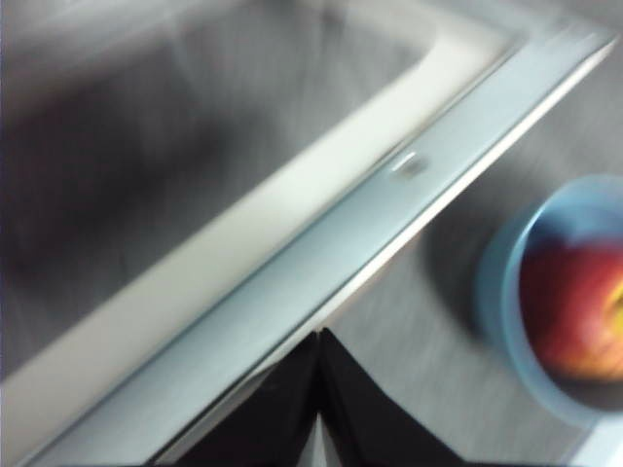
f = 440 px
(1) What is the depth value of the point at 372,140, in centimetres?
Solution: 15.8 cm.
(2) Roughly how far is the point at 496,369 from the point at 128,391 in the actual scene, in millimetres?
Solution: 226 mm.
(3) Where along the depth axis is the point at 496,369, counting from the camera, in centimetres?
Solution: 26.8 cm.
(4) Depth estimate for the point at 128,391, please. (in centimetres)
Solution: 10.8 cm.
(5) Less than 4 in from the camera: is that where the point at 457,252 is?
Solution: No.
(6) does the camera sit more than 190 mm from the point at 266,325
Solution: No.
